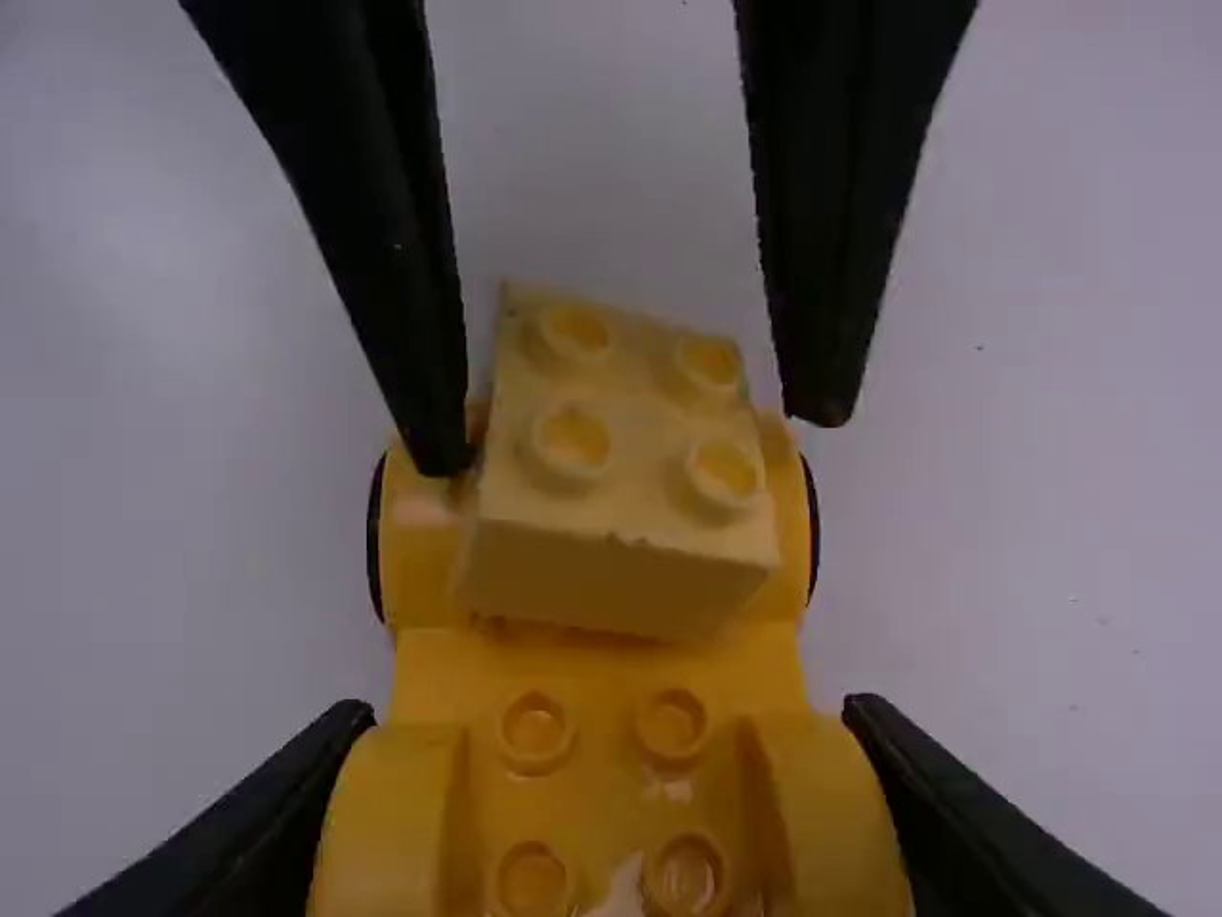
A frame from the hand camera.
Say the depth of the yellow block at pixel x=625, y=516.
Roughly 7.8 centimeters
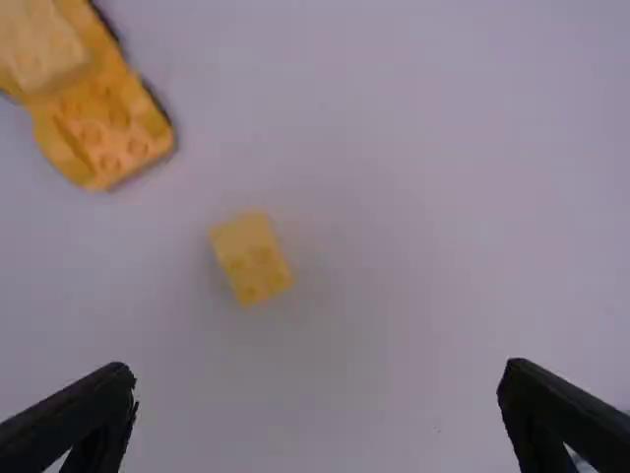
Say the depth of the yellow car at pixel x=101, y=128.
Roughly 18.8 centimeters
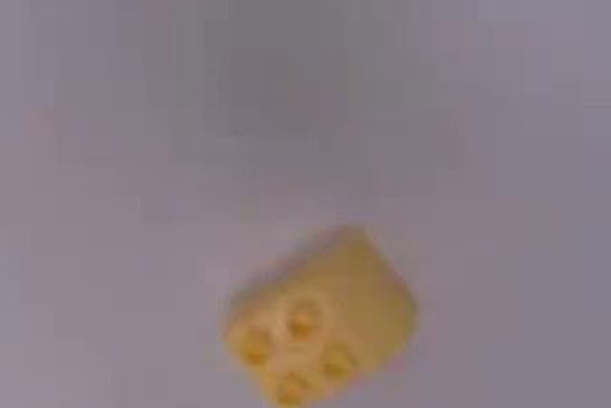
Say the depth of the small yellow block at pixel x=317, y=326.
Roughly 19.7 centimeters
